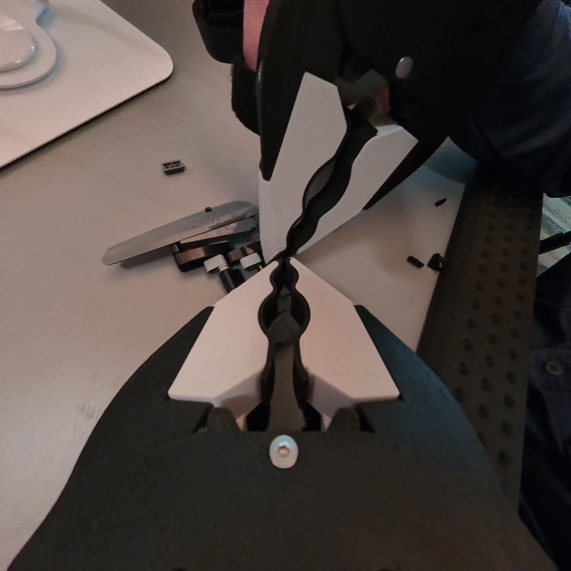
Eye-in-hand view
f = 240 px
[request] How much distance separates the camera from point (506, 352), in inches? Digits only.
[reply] 8.2
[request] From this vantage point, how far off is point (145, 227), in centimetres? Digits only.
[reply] 17.4
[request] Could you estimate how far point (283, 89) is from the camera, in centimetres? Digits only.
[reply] 8.3
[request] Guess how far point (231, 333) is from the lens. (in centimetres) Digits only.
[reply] 8.2
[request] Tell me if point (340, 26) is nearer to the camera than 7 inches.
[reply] yes
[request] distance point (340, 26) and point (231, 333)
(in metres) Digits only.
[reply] 0.104
